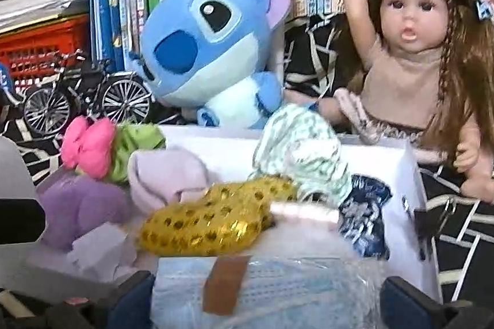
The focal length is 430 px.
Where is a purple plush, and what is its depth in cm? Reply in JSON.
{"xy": [84, 212], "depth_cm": 29.5}
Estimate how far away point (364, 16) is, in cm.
37.9
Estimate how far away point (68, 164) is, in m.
0.333
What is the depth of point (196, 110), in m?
0.456
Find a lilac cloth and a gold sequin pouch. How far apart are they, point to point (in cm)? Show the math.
Lilac cloth: at (164, 178), depth ≈ 30.6 cm
Gold sequin pouch: at (210, 225), depth ≈ 22.5 cm
Offset in the image plane ≈ 5.1 cm
Depth offset = 30.6 − 22.5 = 8.1 cm
Total distance = √(offset in the image plane² + depth offset²) = √(5.1² + 8.1²) = 9.6 cm
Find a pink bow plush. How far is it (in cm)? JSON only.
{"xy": [89, 150], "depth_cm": 31.1}
